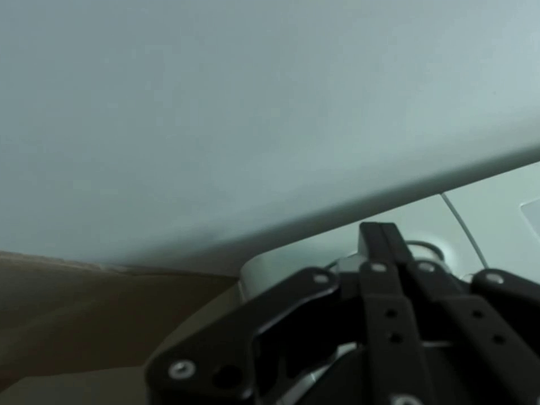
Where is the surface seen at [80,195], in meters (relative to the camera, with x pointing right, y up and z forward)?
(-0.063, 0.002, 0.142)

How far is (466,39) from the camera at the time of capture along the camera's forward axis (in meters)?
0.14

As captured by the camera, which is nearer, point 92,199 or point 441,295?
point 441,295

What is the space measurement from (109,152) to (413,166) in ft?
0.47

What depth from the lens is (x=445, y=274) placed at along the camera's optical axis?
12.1 cm

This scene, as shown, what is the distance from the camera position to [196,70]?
11.6 centimetres

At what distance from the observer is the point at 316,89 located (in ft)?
0.45

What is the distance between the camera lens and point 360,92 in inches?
5.73

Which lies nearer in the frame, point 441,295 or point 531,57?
point 441,295

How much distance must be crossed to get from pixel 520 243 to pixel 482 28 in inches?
3.93

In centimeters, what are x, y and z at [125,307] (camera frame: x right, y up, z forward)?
(-7.3, -5.3, 21.6)

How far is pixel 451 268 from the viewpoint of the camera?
0.17 m

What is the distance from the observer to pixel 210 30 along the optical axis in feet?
0.35

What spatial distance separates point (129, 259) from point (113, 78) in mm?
97

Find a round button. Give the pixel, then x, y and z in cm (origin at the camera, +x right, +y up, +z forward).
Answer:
(428,247), at (7.1, -2.0, 18.0)

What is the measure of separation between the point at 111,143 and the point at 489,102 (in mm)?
156

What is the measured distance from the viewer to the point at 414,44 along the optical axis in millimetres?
135

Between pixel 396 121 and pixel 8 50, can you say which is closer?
pixel 8 50
